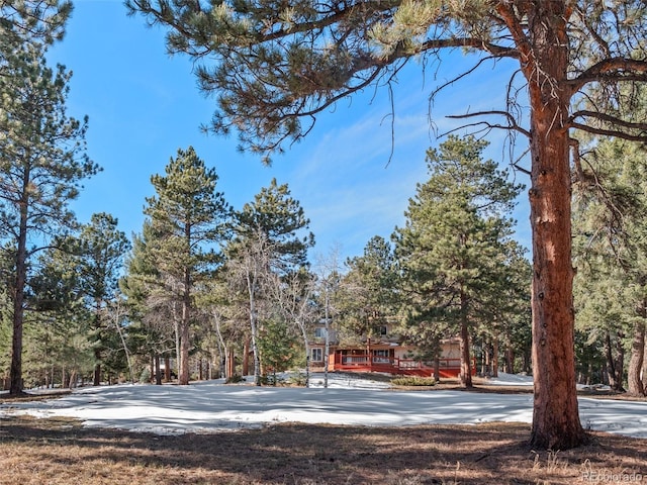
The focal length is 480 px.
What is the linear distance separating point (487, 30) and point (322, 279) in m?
14.4

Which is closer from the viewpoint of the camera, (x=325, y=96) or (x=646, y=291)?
(x=325, y=96)

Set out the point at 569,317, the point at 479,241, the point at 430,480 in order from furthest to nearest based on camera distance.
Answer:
the point at 479,241 → the point at 569,317 → the point at 430,480

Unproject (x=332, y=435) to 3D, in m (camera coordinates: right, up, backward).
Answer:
(0.12, -2.62, -6.44)

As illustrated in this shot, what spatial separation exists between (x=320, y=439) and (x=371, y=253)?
90.6ft

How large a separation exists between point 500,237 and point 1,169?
19.4 m

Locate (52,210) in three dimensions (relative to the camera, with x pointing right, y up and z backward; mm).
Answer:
(-7499, 880, -13164)

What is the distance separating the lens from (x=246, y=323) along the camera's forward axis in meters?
22.6

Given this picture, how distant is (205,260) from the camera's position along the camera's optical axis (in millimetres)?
20438

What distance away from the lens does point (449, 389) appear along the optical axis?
1884 centimetres

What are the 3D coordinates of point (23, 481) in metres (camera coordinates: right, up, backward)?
(-2.35, -1.88, -3.74)

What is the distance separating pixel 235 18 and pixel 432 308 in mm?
15994

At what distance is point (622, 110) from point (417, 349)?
57.0ft

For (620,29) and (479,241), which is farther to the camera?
(479,241)

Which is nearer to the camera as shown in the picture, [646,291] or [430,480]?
[430,480]

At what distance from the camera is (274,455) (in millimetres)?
5043

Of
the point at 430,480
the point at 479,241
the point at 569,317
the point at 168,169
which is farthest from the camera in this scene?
the point at 168,169

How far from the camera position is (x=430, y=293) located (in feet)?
63.8

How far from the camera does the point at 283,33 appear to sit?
508cm

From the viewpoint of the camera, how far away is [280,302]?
18.5 metres

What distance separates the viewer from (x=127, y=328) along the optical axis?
26.2m

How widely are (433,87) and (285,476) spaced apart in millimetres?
4162

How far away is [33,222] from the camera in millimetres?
14086
